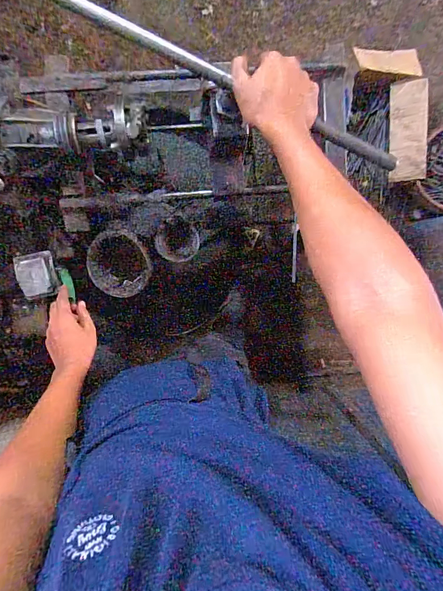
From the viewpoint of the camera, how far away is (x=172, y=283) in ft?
2.26

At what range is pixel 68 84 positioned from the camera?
0.60 meters

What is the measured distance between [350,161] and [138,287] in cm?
103.4

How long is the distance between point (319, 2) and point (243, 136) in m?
1.21

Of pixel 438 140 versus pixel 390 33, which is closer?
pixel 438 140

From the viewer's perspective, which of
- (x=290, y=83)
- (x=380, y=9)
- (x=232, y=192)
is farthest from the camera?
(x=380, y=9)

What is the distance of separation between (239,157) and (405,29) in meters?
1.34

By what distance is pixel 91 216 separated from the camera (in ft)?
2.11

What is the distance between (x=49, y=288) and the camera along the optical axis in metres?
0.70

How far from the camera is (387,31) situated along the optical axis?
1.42 meters

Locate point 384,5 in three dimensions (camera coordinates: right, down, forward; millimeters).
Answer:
(638, -1134, 1377)

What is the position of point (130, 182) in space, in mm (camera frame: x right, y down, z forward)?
(-163, -202, 631)

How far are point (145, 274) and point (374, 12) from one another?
149.1cm

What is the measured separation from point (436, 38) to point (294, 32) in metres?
0.55

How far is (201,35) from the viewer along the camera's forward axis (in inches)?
51.83

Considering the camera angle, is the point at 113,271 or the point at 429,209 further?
the point at 429,209

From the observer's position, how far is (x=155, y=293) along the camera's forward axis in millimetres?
690

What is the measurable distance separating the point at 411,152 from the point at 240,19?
814 millimetres

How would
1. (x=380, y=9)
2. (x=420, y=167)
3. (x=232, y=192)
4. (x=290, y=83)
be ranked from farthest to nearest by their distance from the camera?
(x=380, y=9), (x=420, y=167), (x=232, y=192), (x=290, y=83)

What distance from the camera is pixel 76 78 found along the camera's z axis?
60.5 centimetres

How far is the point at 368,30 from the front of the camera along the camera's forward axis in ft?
4.67

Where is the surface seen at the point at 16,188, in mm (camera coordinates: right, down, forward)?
(-358, -187, 615)
